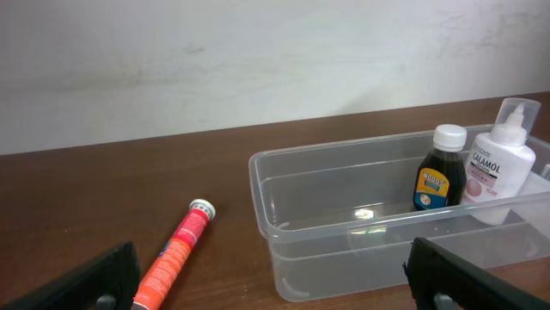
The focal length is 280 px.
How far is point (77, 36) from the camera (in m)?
0.51
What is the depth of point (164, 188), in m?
0.44
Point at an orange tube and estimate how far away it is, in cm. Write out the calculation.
Location: (155, 284)
Edges: (162, 250), (183, 263)
Size in pixels = √((183 − 162)² + (263 − 250)²) = 25 px
Real size ≈ 2.5 cm
Distance = focal length × real size / size in pixels = 280 × 2.5 / 25 = 28.0 cm
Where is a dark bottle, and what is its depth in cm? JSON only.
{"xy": [440, 183], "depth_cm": 31.8}
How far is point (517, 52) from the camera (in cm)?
66.9
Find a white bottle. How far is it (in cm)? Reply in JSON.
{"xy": [501, 158], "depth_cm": 29.8}
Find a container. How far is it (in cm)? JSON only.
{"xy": [339, 201], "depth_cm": 36.0}
